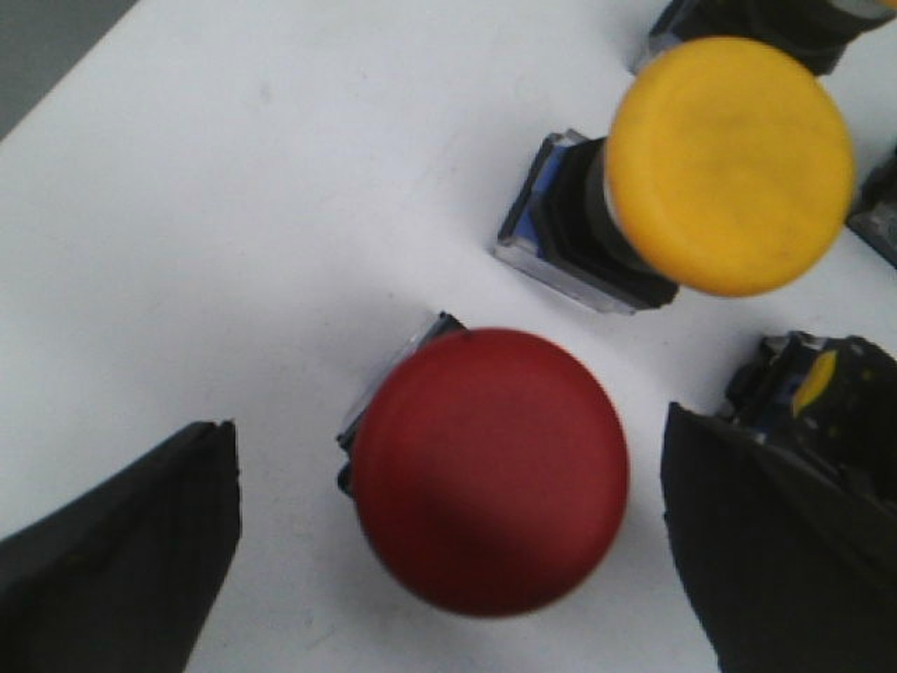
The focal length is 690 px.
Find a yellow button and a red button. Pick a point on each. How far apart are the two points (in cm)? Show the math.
Yellow button: pixel (730, 171), depth ≈ 10.1 cm
Red button: pixel (491, 466), depth ≈ 9.3 cm
Difference in the image plane ≈ 5.4 cm
Depth difference = 10.1 - 9.3 = 0.8 cm
Total distance = √(difference in the image plane² + depth difference²) = √(5.4² + 0.8²) = 5.5 cm
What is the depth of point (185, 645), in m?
0.09
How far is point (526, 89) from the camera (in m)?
0.18
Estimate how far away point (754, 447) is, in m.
0.09
